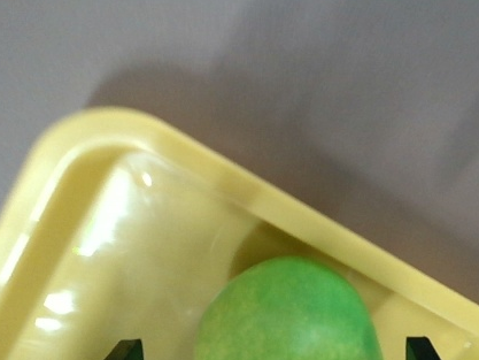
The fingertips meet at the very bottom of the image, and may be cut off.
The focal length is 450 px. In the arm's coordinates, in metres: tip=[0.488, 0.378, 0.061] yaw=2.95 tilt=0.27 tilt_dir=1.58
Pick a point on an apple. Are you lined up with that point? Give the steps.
Apple: pixel (291, 355)
Where the gripper would land: (275, 343)
Gap right in the image ≈ 0.006 m
Gap up in the image ≈ -0.004 m
Image right, in the arm's axes = (cos(yaw), sin(yaw)) = (cos(2.95), sin(2.95)) = (-0.982, 0.190)
Image up, in the arm's axes = (-sin(yaw), cos(yaw)) = (-0.190, -0.982)
Move = gap right × image right + gap up × image up = 0.006 × (-0.982, 0.190) + (-0.004) × (-0.190, -0.982) = (-0.005, 0.005) m
New position = tip + move = (0.488, 0.378) + (-0.005, 0.005) = (0.483, 0.383) m
Length of the move = √((-0.005)² + 0.005²) = 0.007 m
Lined up (within 0.02 m)? 0.007 < 0.02, so yes
